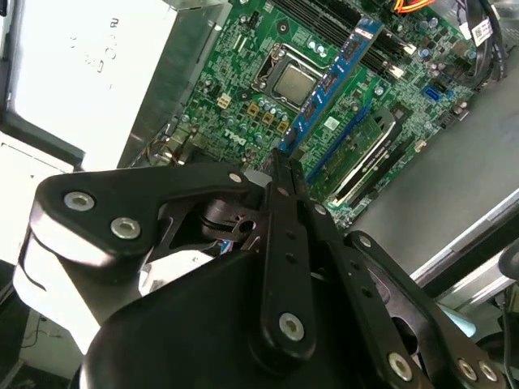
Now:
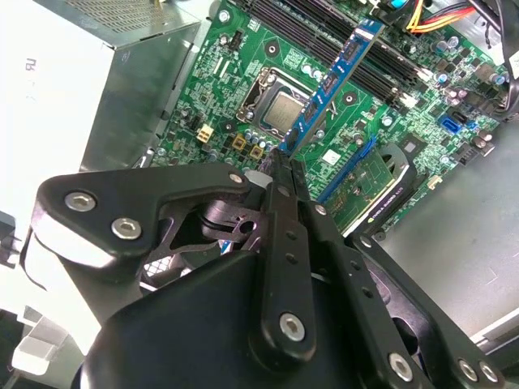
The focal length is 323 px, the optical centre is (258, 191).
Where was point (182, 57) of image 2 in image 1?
[206, 35]
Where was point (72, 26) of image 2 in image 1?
out of view
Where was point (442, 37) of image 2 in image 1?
[424, 18]
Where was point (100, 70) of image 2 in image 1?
[165, 27]
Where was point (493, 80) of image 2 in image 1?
[467, 55]
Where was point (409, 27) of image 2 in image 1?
[396, 8]
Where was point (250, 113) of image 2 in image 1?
[263, 83]
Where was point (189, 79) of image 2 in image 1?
[212, 54]
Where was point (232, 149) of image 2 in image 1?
[246, 116]
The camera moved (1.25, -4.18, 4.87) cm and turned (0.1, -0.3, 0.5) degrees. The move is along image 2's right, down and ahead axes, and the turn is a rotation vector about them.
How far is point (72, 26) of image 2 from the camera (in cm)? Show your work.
Match in image 1: out of view, so can't triangulate
Estimated depth ≈ 12.2 cm
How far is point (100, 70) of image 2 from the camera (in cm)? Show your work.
Match in image 1: (165, 27)
Lens distortion: small
Corrected for the turn = (165, 27) rotated by (-0.1, 0.3, -0.5) degrees = (165, 29)
Disparity in x = 165 - 100 = 65 px
Pixels from centre = 165 - 258 = -93 px
Depth = (focal length · move right - pixels from centre · move ahead) / disparity = (323 · 1.25 - (-93) · 4.87) / 65 = (403.75 - (-452.91)) / 65 = 856.66 / 65 = 13.2 cm
